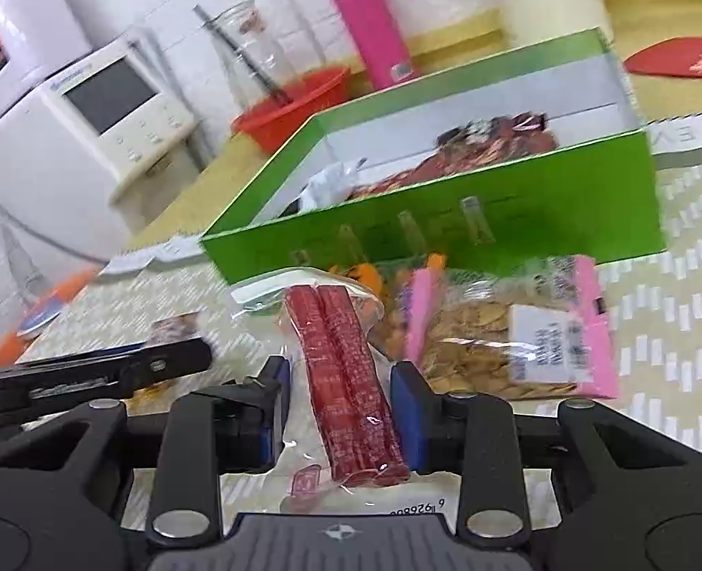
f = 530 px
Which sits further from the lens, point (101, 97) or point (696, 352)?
point (101, 97)

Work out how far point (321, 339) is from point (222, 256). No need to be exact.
approximately 231 mm

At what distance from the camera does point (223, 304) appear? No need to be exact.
approximately 418 mm

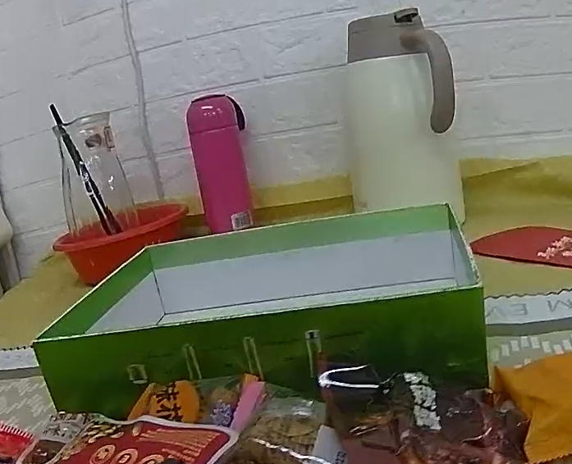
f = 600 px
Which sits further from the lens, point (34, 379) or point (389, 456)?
point (34, 379)

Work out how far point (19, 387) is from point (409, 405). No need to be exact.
approximately 360 mm

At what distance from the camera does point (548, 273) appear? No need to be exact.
approximately 495 mm

